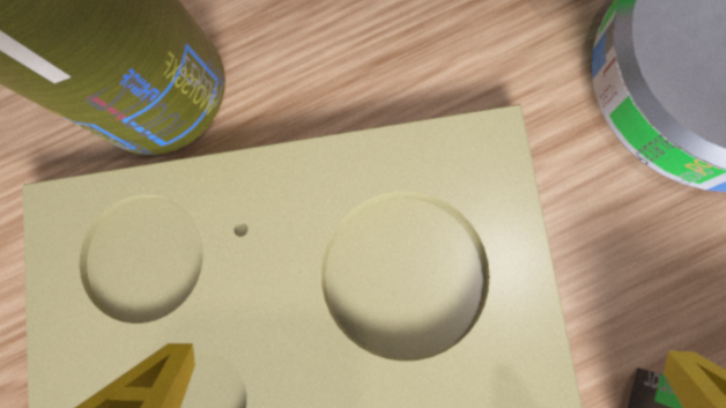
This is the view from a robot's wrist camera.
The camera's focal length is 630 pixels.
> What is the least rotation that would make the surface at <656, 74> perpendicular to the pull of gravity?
0°
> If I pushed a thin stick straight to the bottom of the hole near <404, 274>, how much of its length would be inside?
1.0 centimeters
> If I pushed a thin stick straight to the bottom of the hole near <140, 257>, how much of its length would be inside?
0.5 centimeters
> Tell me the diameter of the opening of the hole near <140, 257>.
4.4 centimeters
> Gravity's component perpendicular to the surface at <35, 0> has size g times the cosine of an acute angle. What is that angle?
90°
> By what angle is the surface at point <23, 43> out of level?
90°
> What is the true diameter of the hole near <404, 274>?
5.5 centimeters
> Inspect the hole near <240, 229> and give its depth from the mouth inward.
0.3 centimeters
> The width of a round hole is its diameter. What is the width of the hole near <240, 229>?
0.5 centimeters
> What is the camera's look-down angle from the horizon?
80°
